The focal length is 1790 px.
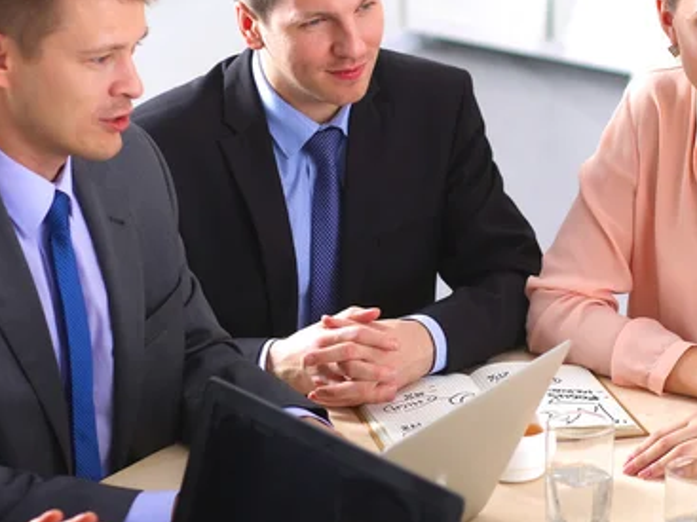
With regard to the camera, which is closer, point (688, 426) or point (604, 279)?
point (688, 426)

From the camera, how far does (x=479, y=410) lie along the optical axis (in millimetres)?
1870

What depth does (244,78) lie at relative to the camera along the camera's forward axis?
2.94 metres

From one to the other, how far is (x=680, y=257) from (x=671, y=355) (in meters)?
0.27

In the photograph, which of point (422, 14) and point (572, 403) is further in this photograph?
point (422, 14)

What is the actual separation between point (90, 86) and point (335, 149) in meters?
0.71

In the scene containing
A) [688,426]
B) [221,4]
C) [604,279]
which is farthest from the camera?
[221,4]

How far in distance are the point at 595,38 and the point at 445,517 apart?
4.91 metres

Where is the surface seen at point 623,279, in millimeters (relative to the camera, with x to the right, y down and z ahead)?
(426, 29, 2764)

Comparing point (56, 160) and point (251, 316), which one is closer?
point (56, 160)

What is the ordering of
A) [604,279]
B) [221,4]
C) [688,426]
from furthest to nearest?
[221,4]
[604,279]
[688,426]

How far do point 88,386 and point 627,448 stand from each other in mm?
709

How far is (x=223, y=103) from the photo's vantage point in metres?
2.94

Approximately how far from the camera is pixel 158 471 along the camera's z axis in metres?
2.31

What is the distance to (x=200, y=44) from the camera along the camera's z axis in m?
5.91

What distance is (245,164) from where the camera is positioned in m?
2.90

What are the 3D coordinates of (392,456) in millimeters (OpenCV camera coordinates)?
(43, 193, 1763)

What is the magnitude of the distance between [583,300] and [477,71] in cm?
394

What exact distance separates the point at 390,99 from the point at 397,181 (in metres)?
0.14

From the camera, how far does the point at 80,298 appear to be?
2315 millimetres

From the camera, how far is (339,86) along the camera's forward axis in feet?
9.27

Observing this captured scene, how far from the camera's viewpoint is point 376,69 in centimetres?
301

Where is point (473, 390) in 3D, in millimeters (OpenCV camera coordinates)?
(178, 183, 2538)
